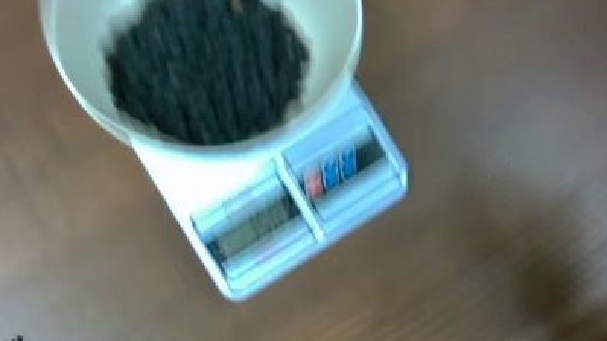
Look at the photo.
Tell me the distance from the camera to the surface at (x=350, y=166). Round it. Around 34 centimeters.
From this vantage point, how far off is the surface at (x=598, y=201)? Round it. Around 39 centimeters.
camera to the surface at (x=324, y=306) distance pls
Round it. Around 34 centimeters.
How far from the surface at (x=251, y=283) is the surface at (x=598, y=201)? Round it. Around 27 centimeters.
